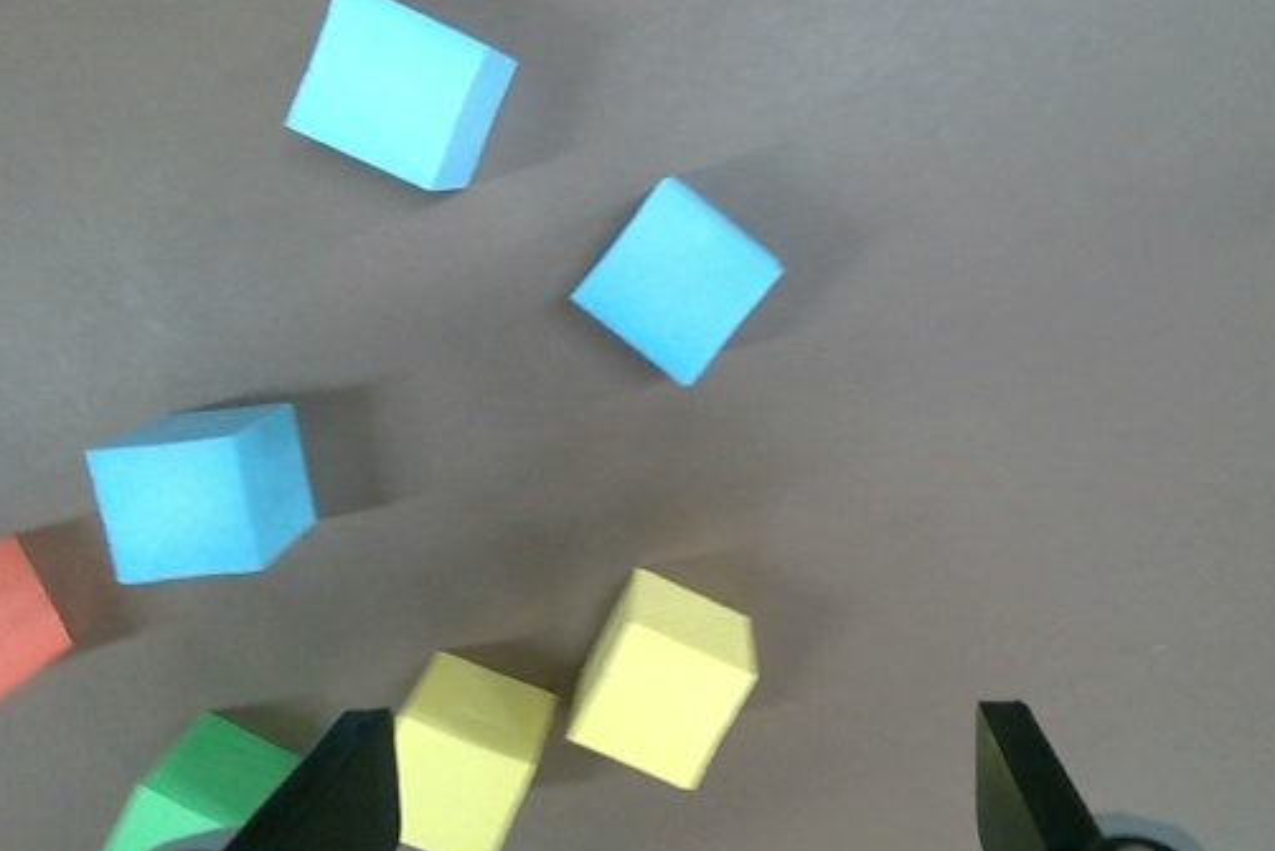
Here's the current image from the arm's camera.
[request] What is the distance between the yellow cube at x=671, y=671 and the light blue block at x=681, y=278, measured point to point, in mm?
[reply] I get 170mm.
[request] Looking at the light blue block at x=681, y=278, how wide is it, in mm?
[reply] Looks like 58mm.
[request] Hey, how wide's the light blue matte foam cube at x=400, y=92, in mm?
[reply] I'd say 74mm.
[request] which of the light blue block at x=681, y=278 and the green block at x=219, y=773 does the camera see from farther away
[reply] The green block is farther.
